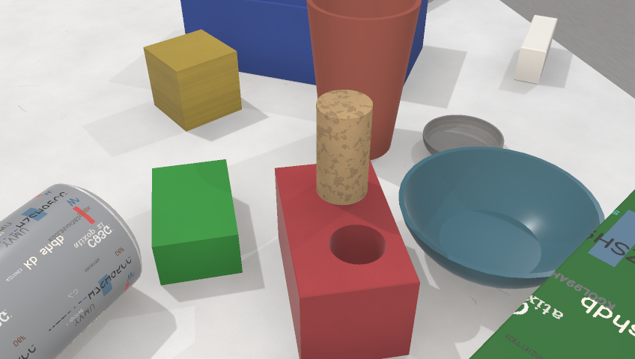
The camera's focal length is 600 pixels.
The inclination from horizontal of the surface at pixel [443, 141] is 0 deg.
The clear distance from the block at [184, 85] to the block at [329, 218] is 13.8 centimeters.
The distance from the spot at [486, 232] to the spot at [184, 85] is 23.2 centimeters.
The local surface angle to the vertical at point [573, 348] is 90 deg.
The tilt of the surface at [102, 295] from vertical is 4 deg.
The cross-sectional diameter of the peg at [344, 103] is 2.7 centimeters.
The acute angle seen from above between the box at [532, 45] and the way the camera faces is 24 deg.
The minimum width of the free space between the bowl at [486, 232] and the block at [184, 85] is 16.9 centimeters.
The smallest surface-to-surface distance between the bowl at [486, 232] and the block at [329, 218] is 1.2 centimeters.
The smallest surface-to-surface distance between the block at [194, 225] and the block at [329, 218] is 2.3 centimeters.
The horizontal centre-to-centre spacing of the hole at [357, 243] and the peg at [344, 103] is 4.2 centimeters.
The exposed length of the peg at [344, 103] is 5.1 centimeters.
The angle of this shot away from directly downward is 52 deg.
